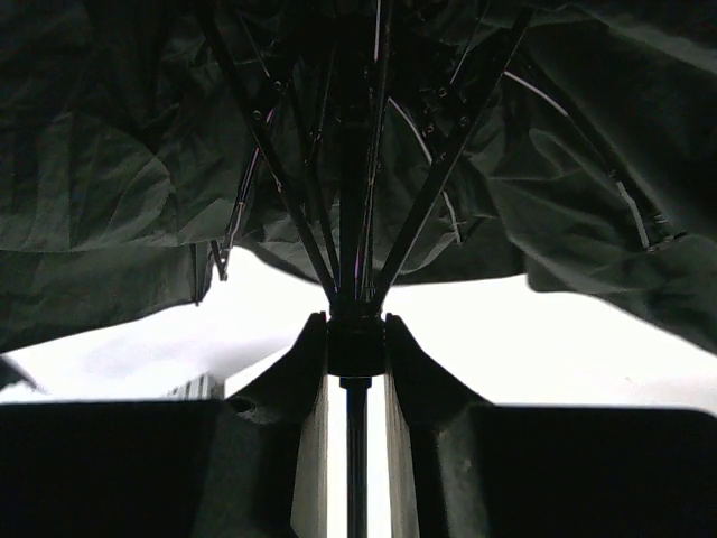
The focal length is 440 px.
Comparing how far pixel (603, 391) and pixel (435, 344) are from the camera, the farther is pixel (435, 344).
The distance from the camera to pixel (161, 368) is 35 inches.
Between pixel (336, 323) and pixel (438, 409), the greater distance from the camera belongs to pixel (336, 323).
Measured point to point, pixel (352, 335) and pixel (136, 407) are 4 inches apart.
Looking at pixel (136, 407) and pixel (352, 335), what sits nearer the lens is pixel (136, 407).
